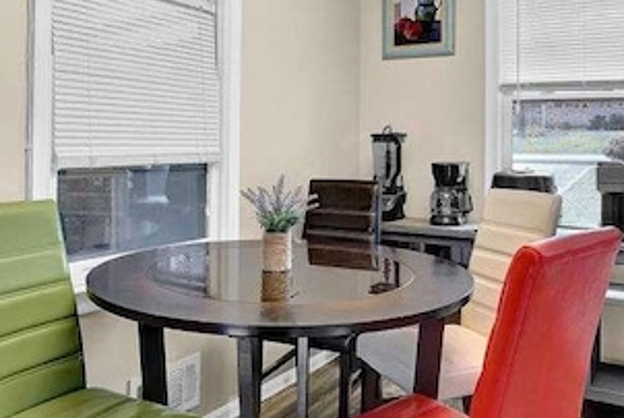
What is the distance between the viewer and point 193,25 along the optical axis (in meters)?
2.57

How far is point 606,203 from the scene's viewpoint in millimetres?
2866

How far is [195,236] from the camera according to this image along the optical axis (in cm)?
277

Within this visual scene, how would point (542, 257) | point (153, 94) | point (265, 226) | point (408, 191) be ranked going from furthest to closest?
1. point (408, 191)
2. point (153, 94)
3. point (265, 226)
4. point (542, 257)

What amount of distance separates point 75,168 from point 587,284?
1.65 metres

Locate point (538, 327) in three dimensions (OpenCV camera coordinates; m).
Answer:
(0.40, 0.20, 1.16)

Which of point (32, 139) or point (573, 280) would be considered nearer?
point (573, 280)

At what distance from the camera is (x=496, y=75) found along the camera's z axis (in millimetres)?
3368

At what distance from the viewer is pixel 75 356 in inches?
72.6

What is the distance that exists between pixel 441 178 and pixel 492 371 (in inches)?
87.8

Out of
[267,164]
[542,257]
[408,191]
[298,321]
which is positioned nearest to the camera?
[542,257]

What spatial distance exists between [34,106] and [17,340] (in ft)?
2.30

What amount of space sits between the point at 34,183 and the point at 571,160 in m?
2.59

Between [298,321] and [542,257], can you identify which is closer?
[542,257]

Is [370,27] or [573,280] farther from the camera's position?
[370,27]

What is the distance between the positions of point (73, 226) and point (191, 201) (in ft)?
2.00

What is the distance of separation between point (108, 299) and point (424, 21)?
2659 millimetres

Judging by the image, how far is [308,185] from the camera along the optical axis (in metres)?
3.19

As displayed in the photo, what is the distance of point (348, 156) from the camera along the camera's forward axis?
3734mm

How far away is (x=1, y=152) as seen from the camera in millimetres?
1835

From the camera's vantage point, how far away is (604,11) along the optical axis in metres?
3.08

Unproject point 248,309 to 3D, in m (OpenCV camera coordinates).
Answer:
(-0.15, 0.22, 1.49)

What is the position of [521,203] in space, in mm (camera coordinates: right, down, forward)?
(742, -29, 2253)
